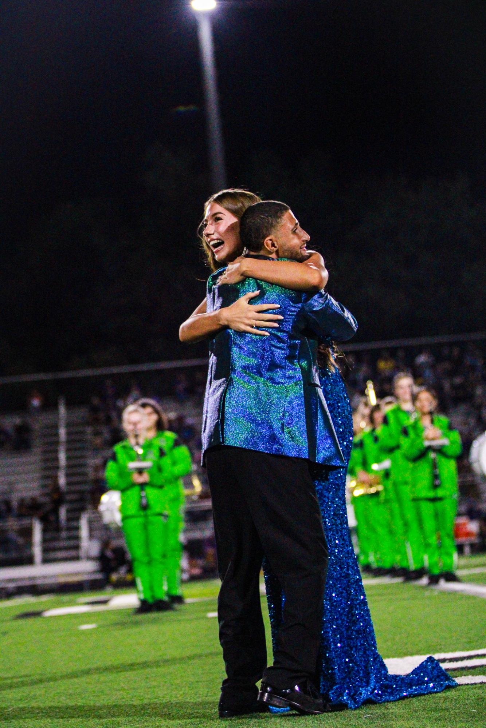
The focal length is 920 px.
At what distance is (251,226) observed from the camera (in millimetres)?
3459

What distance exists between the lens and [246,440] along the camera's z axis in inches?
127

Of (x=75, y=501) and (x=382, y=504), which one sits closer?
(x=382, y=504)

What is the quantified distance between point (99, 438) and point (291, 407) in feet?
70.4

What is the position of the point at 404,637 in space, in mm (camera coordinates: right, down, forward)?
(948, 1610, 5391)

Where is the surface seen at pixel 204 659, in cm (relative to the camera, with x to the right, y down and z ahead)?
(-22, 168, 521)

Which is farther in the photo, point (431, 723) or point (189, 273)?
point (189, 273)

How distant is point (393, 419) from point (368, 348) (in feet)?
38.4

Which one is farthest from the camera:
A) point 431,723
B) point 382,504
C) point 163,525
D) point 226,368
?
point 382,504

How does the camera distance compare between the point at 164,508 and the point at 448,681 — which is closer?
the point at 448,681

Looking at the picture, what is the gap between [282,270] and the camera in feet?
10.9

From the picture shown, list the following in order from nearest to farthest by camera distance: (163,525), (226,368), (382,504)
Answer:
(226,368), (163,525), (382,504)

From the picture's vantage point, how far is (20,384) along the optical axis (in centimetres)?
2469

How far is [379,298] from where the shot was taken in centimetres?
3222

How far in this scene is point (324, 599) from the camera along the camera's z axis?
3373 mm

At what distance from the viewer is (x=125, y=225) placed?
35.6 meters

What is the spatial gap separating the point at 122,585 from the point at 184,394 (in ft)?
27.4

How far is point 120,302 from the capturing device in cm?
3400

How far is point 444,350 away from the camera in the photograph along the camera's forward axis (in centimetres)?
2478

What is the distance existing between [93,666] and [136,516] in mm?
4136

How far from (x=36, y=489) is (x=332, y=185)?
57.9 feet

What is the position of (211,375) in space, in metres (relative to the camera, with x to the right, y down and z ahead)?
(-0.12, 0.04, 3.49)

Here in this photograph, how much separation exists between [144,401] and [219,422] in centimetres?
660
